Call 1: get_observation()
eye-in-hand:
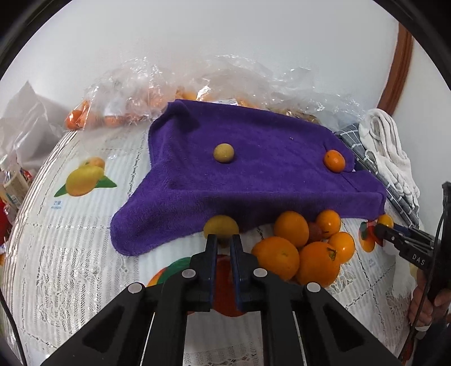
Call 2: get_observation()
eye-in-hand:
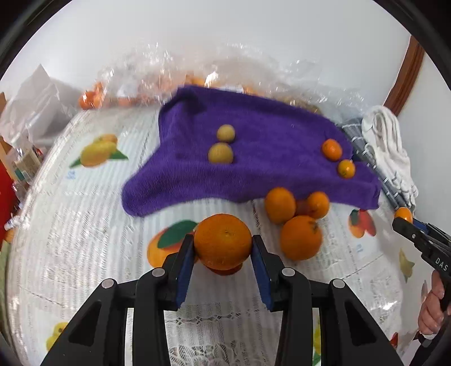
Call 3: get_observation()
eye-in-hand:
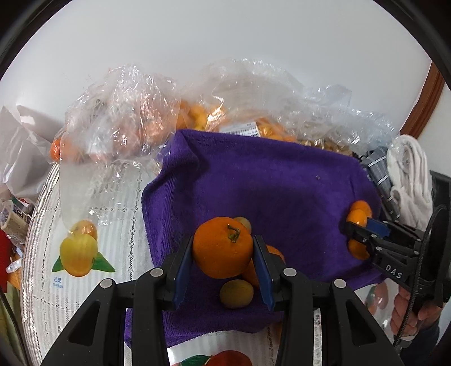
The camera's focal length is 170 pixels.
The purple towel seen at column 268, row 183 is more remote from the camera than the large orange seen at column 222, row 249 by twelve centimetres.
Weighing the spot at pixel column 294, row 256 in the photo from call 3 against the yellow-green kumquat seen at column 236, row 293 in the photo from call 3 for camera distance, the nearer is the yellow-green kumquat seen at column 236, row 293 in the photo from call 3.
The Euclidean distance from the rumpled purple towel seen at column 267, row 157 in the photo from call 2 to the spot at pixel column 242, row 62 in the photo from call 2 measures twenty-three centimetres.
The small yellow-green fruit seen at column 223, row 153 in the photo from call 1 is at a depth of twenty centimetres.
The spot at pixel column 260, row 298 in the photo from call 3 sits thirteen centimetres from the camera.
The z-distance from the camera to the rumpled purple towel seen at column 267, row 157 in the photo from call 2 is twenty-three centimetres.
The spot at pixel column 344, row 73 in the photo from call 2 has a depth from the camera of thirty-three centimetres.
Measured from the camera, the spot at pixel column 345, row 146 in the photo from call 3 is twenty-nine centimetres away.
